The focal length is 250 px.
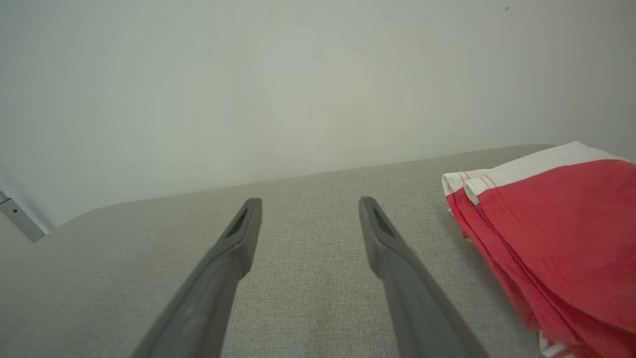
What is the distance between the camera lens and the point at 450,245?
0.229 m

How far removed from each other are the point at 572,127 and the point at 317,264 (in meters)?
0.604

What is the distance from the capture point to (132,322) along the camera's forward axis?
0.227m

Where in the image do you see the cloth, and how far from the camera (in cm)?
[561, 239], 15.8 cm

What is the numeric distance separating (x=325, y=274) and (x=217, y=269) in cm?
17.4

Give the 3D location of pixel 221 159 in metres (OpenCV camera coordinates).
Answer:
(-0.239, -0.045, 0.613)

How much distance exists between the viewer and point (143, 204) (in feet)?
1.554

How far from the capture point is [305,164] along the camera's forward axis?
1.956 ft

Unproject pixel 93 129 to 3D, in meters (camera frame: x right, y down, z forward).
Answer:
(-0.582, -0.125, 0.616)

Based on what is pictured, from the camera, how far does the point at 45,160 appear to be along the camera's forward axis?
688 mm

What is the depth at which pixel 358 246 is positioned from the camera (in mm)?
250

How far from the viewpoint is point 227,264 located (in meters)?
0.074

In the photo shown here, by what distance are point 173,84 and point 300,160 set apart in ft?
1.086

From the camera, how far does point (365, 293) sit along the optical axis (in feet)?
0.673

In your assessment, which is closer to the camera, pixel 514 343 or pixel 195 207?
pixel 514 343

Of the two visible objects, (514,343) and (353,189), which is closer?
(514,343)

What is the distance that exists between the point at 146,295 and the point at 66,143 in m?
0.683

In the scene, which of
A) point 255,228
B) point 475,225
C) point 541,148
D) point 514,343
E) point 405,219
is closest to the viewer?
point 255,228
